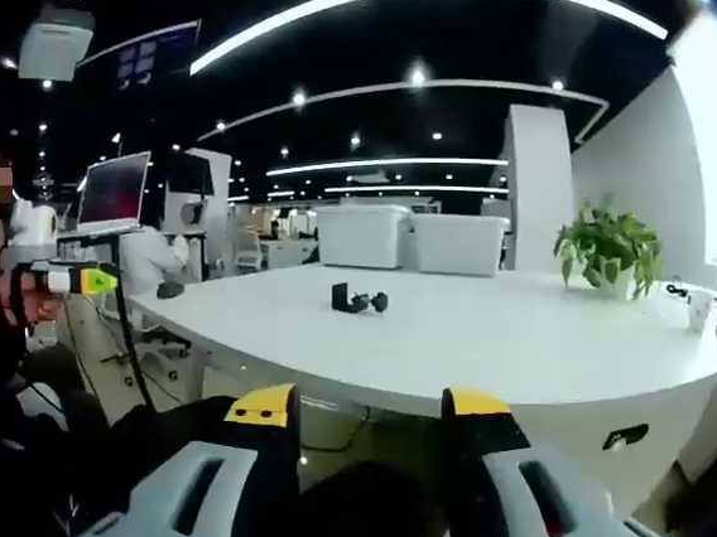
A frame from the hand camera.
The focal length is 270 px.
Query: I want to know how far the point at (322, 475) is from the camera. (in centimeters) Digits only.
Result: 80.4
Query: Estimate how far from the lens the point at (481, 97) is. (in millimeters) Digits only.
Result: 2811
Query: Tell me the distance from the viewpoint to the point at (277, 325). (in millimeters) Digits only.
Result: 422
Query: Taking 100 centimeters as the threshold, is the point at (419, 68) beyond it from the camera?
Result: Yes.
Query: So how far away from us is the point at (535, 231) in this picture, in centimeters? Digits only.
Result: 254.9
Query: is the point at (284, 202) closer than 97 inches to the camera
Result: No.
